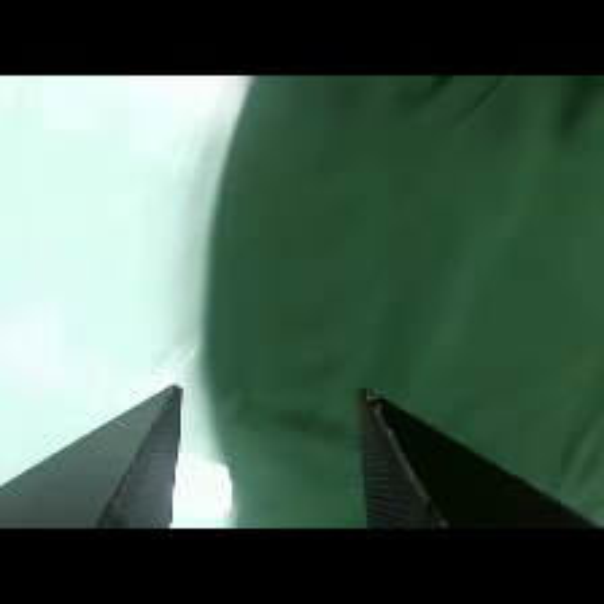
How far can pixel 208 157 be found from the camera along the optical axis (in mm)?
271

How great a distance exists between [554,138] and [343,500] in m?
0.23

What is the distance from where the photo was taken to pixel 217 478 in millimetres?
338

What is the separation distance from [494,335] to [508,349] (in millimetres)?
15

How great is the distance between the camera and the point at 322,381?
33.8cm

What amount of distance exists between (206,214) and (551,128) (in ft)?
0.60

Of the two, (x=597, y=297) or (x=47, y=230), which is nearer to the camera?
(x=47, y=230)

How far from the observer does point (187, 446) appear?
32.3 centimetres

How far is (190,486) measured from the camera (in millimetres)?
333

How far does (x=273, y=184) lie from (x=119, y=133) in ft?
0.23

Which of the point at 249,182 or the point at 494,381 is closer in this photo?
the point at 249,182

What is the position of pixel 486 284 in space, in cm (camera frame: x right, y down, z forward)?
(11.2, -1.5, 35.3)

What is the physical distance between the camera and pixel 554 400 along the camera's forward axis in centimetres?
41.0

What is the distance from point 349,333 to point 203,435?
0.09 m

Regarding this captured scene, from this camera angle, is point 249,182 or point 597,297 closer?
point 249,182

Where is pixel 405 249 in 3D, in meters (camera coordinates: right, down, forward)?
(0.062, -0.032, 0.325)

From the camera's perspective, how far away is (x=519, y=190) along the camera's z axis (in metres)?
0.34

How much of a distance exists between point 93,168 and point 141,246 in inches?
1.49

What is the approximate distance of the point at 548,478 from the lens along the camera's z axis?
440 millimetres

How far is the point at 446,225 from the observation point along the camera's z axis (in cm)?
32.8

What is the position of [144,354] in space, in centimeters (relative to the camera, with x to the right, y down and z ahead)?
(-6.2, 1.9, 29.5)
